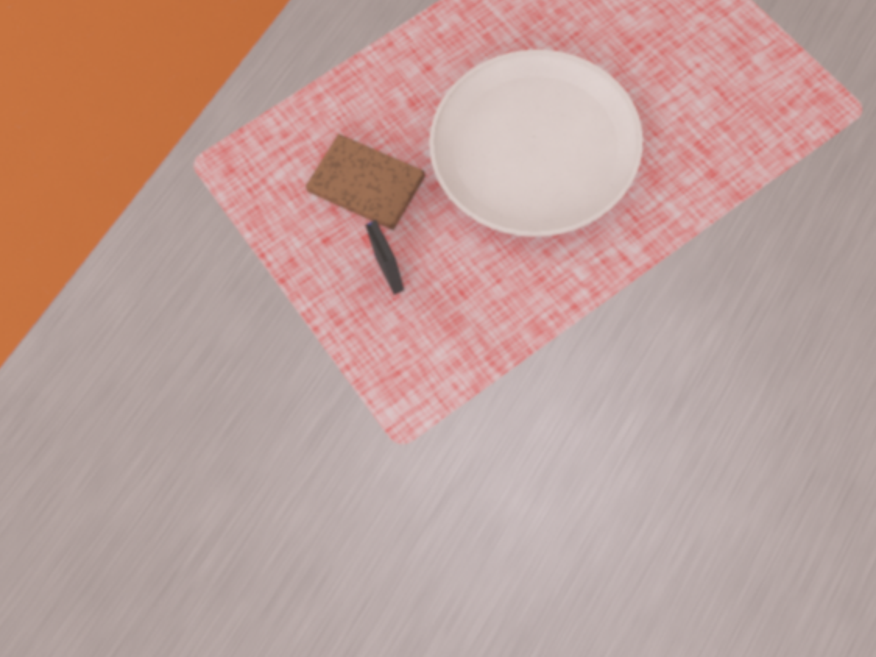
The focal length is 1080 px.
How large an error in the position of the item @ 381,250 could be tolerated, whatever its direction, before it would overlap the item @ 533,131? 5.3 centimetres
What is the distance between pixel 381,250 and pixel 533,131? 14.8 centimetres
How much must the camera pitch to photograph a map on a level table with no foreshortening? 21°
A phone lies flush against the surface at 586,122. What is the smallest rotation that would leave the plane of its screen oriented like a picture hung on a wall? 90°
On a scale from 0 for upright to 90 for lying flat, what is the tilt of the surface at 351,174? 90°
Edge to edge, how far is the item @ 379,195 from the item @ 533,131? 0.6 centimetres
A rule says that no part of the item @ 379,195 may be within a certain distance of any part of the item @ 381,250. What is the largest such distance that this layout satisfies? 1.6 centimetres
